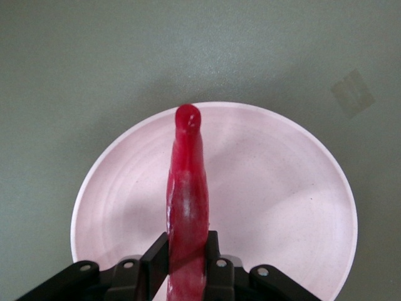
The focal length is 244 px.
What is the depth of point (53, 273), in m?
0.198
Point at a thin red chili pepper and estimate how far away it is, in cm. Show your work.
Position in the image: (187, 195)
Edges: (166, 202), (208, 202)
Size in the image = 208 - 166 = 42 px
Actual size ≈ 2.3 cm
Distance from the camera = focal length · actual size / size in the image = 244 · 2.3 / 42 = 13.4 cm
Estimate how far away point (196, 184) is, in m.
0.130
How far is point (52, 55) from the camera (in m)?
0.163
